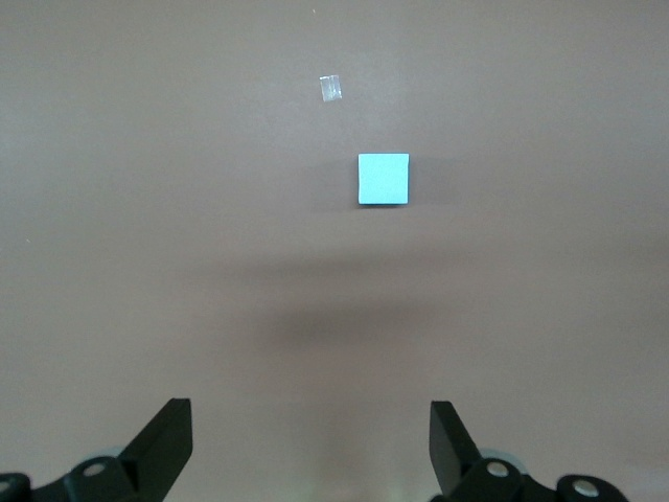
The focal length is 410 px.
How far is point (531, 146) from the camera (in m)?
0.526
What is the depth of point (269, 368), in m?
0.606
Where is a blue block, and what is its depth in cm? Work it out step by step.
Location: (382, 172)
Edges: (359, 179), (408, 179)
Size in the image = 408 - 359 = 49 px
Real size ≈ 6.1 cm
Distance = focal length × real size / size in the image = 410 × 6.1 / 49 = 51.0 cm
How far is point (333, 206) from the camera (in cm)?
54.9
